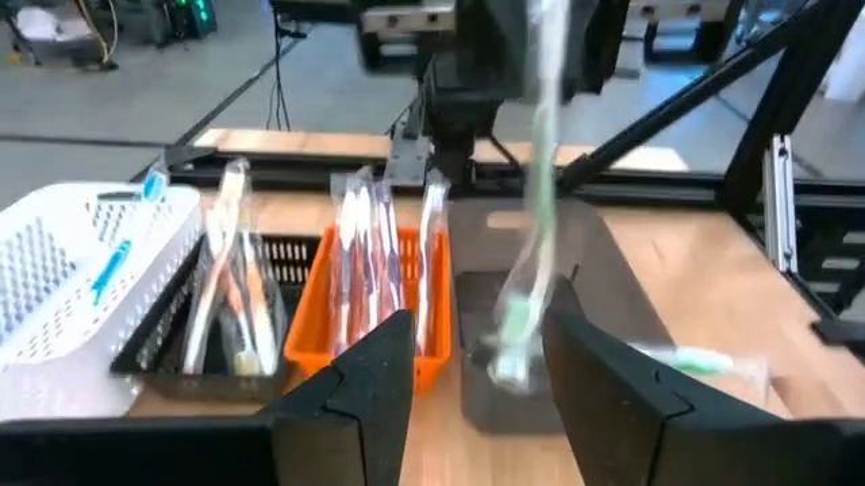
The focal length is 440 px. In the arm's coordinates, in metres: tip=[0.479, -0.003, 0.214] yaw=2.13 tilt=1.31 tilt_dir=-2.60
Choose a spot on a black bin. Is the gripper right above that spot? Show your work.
Black bin: at (231, 285)
Where the gripper would land: below the picture
Gap right in the picture: about -0.173 m
Gap up in the picture: about 0.197 m
Picture right, in the arm's axes = (cos(yaw), sin(yaw)) = (cos(2.13), sin(2.13)) = (-0.531, 0.848)
Picture up, in the arm's axes = (-sin(yaw), cos(yaw)) = (-0.848, -0.531)
Move = gap right * picture right + gap up * picture up = -0.173 * (-0.531, 0.848) + 0.197 * (-0.848, -0.531) = (-0.075, -0.251) m
Target = tip + move = (0.479, -0.003) + (-0.075, -0.251) = (0.404, -0.254) m
Distance to move = sqrt((-0.075)^2 + (-0.251)^2) = 0.262 m
Lined up (within 0.02 m)? 0.262 >= 0.02, so no
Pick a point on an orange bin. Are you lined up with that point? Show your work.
Orange bin: at (385, 257)
Where the gripper would land: below the picture
Gap right in the picture: about -0.049 m
Gap up in the picture: about 0.228 m
Picture right, in the arm's axes = (cos(yaw), sin(yaw)) = (cos(2.13), sin(2.13)) = (-0.531, 0.848)
Picture up, in the arm's axes = (-sin(yaw), cos(yaw)) = (-0.848, -0.531)
Move = gap right * picture right + gap up * picture up = -0.049 * (-0.531, 0.848) + 0.228 * (-0.848, -0.531) = (-0.167, -0.163) m
Target = tip + move = (0.479, -0.003) + (-0.167, -0.163) = (0.312, -0.166) m
Distance to move = sqrt((-0.167)^2 + (-0.163)^2) = 0.233 m
Lined up (within 0.02 m)? 0.233 >= 0.02, so no
